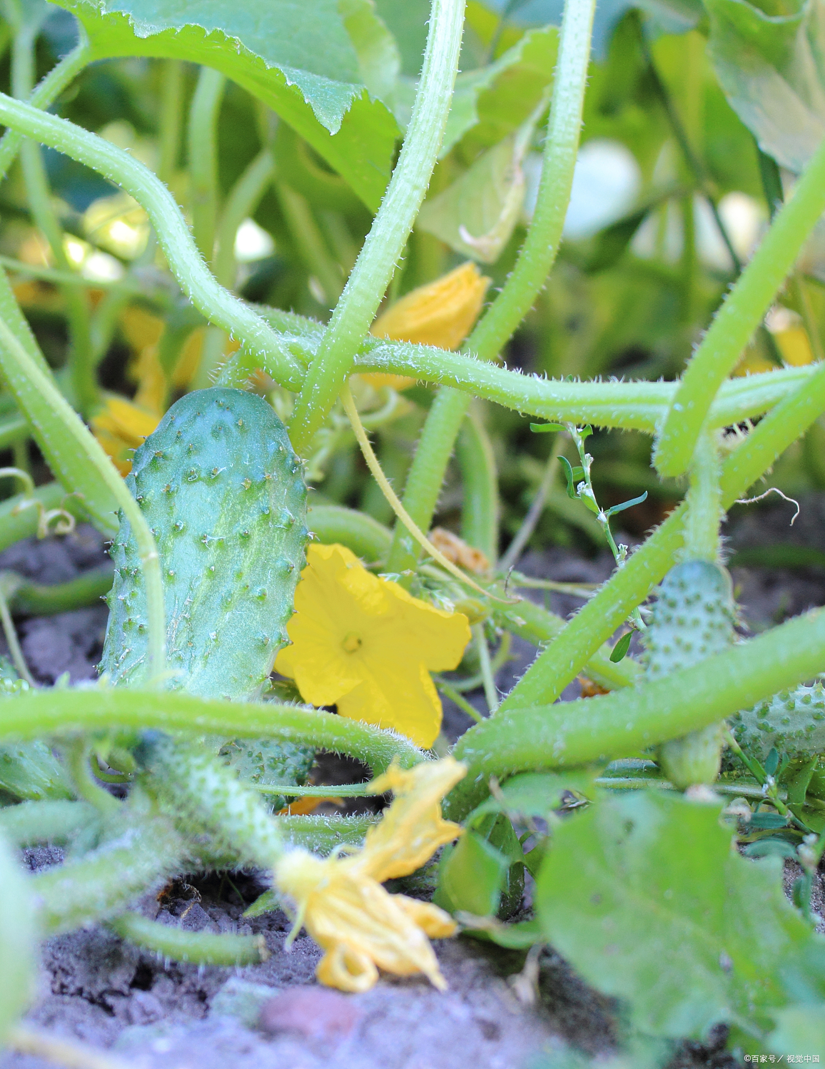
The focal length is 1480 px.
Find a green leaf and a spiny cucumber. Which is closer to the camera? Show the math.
Green leaf: at (671, 915), depth ≈ 32.7 cm
Spiny cucumber: at (212, 545), depth ≈ 39.2 cm
Depths: 32.7 < 39.2
Closer: green leaf
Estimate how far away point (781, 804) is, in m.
0.378
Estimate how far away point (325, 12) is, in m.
0.482
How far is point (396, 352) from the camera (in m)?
0.409
